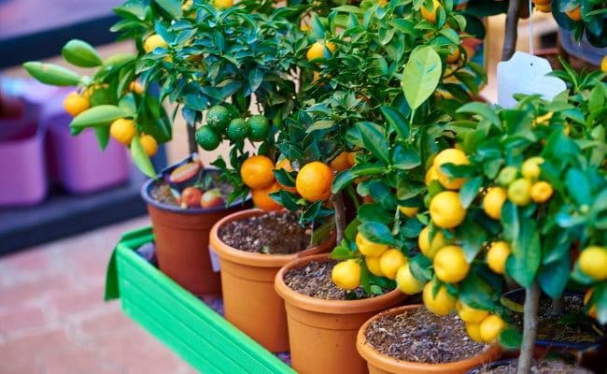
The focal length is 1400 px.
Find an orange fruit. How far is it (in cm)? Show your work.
Position in the image: (315, 181)
Edges: (308, 200), (320, 162)
Size in pixels = sqrt((320 - 308)**2 + (200 - 162)**2) = 40 px
Real size ~ 4.7 cm
Depth = focal length * real size / size in pixels = 1400 * 4.7 / 40 = 164.5 cm
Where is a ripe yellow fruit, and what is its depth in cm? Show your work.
Position in the image: (450, 159)
Edges: (449, 189), (450, 148)
Size in pixels = sqrt((450 - 449)**2 + (189 - 148)**2) = 41 px
Real size ~ 4.1 cm
Depth = focal length * real size / size in pixels = 1400 * 4.1 / 41 = 140.0 cm
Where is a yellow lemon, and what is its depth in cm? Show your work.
Position in the image: (451, 265)
Edges: (447, 246), (454, 282)
Size in pixels = sqrt((454 - 447)**2 + (282 - 246)**2) = 37 px
Real size ~ 3.7 cm
Depth = focal length * real size / size in pixels = 1400 * 3.7 / 37 = 140.0 cm
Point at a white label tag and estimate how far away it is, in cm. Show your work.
Position in the image: (526, 79)
Edges: (498, 79), (563, 81)
Size in pixels = sqrt((563 - 498)**2 + (81 - 79)**2) = 65 px
Real size ~ 7.6 cm
Depth = focal length * real size / size in pixels = 1400 * 7.6 / 65 = 163.7 cm
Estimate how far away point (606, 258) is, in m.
1.302
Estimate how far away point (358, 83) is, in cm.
168.9
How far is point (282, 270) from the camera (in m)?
1.741
